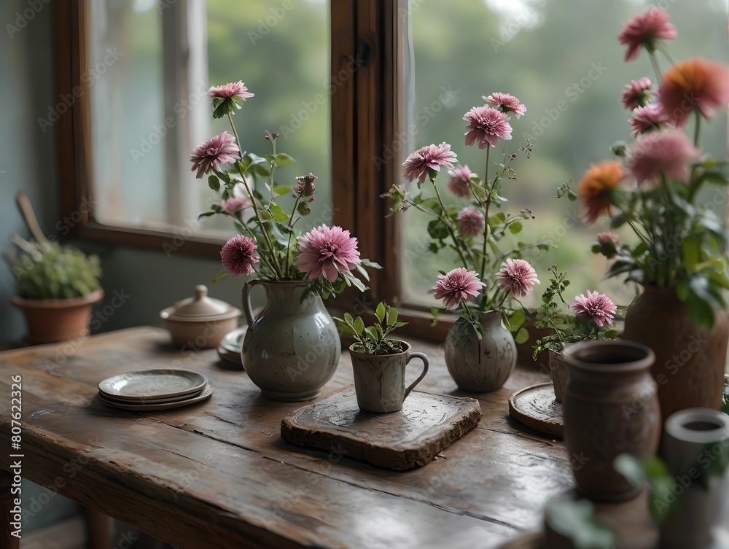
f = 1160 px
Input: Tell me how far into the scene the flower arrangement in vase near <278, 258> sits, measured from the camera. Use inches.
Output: 63.1 in.
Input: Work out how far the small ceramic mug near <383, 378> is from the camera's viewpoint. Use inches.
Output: 58.3 in.
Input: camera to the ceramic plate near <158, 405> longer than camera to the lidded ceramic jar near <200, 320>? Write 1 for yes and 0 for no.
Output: 0
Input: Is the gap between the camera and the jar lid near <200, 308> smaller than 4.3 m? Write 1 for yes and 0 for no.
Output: 1
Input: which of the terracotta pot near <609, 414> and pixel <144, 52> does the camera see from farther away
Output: Pixel <144, 52>.
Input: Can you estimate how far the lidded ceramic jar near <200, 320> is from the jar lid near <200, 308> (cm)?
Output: 2.7 cm.
